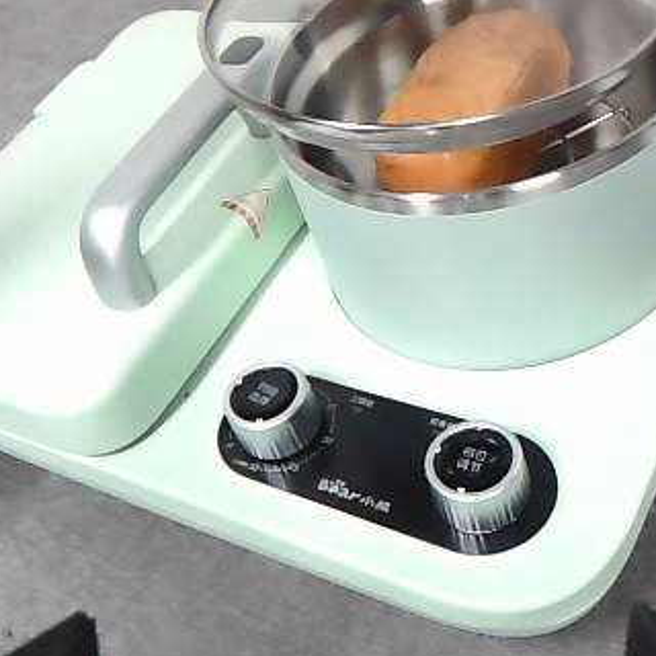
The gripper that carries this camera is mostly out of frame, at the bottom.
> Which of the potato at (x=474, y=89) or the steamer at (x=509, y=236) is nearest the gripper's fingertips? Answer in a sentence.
The steamer is closer.
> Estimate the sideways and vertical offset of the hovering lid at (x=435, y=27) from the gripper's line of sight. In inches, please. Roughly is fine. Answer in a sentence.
1 in to the right and 3 in up should do it.
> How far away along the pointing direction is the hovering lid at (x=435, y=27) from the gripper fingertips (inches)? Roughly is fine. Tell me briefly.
Roughly 10 in.
